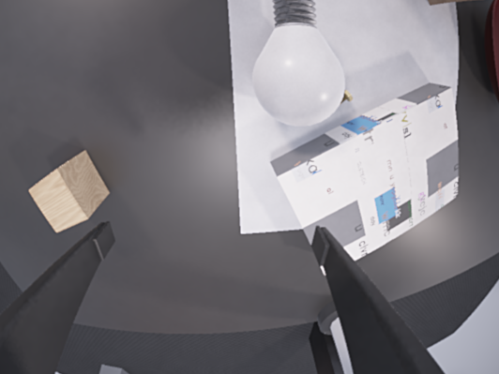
end effector tip to the cube at (70, 192) distance (m)	0.116
the book L/R of the jaws	right
required vertical gripper shift to the book, wrist frame (m)	0.007 up
end-effector offset to the bulb (m)	0.042 to the right, 0.073 up and 0.037 forward
fingertips to the bolt (m)	0.140
